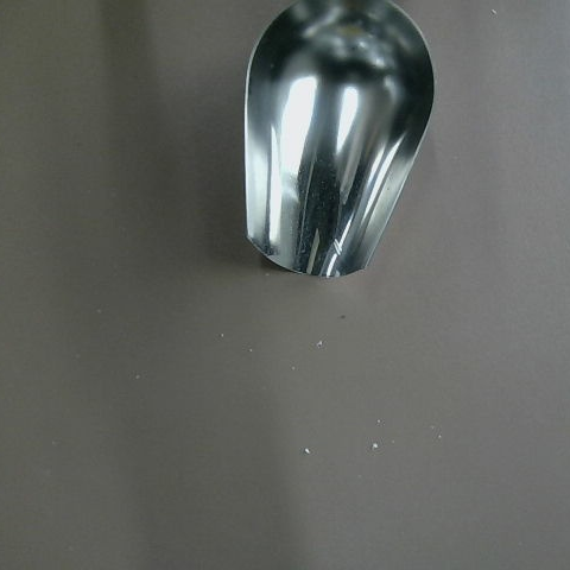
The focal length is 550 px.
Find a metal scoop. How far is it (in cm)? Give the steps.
Location: (340, 77)
Edges: (245, 138), (422, 138)
Span in pixels = 422 - 245 = 177 px
Physical span ≈ 9.3 cm
Distance from the camera = focal length · physical span / span in pixels = 550 · 9.3 / 177 = 28.9 cm
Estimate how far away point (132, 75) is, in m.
0.320
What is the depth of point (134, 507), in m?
0.319
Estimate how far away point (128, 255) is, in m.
0.320
